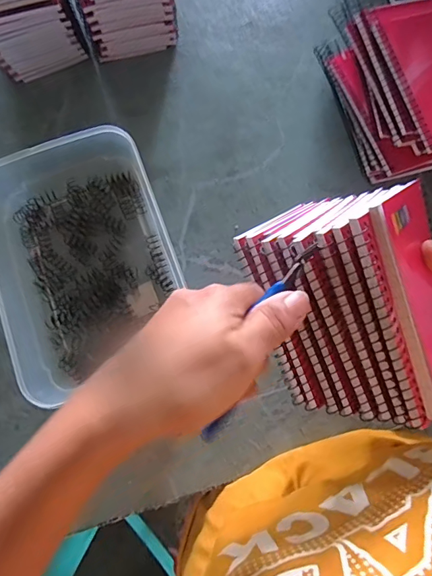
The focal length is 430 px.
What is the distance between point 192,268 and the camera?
44.9 centimetres

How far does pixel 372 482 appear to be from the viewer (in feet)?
0.938

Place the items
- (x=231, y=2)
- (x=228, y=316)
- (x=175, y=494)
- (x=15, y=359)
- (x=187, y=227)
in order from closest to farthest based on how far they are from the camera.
(x=228, y=316) < (x=15, y=359) < (x=175, y=494) < (x=187, y=227) < (x=231, y=2)

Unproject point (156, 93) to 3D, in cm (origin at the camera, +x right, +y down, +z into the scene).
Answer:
(-6.9, -22.8, 48.9)

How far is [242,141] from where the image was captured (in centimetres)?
47.3

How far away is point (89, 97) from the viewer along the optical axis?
1.607 feet

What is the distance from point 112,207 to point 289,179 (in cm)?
19.4

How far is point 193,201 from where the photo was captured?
1.522ft

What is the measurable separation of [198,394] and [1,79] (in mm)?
495

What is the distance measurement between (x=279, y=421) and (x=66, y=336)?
22.5 cm

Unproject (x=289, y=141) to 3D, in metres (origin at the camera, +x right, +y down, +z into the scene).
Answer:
(0.083, -0.166, 0.474)

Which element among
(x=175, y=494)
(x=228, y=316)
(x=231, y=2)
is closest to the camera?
(x=228, y=316)

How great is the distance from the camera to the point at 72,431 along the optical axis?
0.177 metres

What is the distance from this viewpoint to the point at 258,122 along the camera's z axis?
0.477 m

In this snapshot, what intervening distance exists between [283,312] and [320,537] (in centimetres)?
13.6

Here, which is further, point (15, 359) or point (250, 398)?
point (250, 398)

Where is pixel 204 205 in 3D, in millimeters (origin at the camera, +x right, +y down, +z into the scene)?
(-12, -90, 463)

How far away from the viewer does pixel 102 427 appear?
0.178m

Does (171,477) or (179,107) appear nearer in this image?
(171,477)

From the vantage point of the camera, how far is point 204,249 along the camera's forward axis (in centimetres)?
45.3

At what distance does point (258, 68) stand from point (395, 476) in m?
0.438

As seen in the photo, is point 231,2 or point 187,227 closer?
point 187,227

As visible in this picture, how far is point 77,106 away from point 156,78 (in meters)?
0.098
